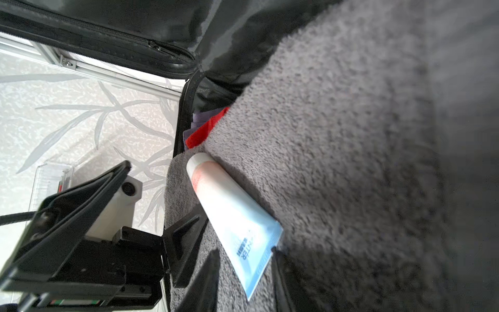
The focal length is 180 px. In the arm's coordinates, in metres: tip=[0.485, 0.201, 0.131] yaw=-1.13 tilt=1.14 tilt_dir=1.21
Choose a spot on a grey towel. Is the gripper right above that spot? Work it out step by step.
Grey towel: pixel (351, 161)
Going straight down, the gripper lands at: (263, 253)
Error right in the picture ≈ 0.058 m
Error up in the picture ≈ 0.039 m
Picture right, in the arm's axes = (cos(yaw), sin(yaw)) = (cos(-1.13), sin(-1.13)) = (0.427, -0.904)
Picture up, in the arm's axes = (-sin(yaw), cos(yaw)) = (0.904, 0.427)
Move = error right × picture right + error up × picture up = 0.058 × (0.427, -0.904) + 0.039 × (0.904, 0.427) = (0.060, -0.036) m
Goal = tip + move = (0.485, 0.201) + (0.060, -0.036) = (0.545, 0.165) m
Length of the move = √(0.060² + (-0.036)²) = 0.070 m
Lined up (within 0.02 m)? 0.070 ≥ 0.02, so no
